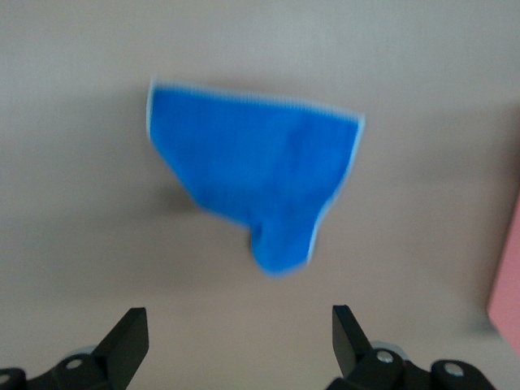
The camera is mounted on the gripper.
| fingertip-to-pink bin at pixel (x=507, y=283) lateral offset | 323 millimetres right |
| the cloth at pixel (x=252, y=175) forward separation from fingertips along the gripper's pointing direction | 207 millimetres |
| planar fingertip move to the cloth at pixel (x=252, y=175) | 2 millimetres right, then 60 millimetres up |
| the pink bin at pixel (x=507, y=283) distance from viewpoint | 394 millimetres |
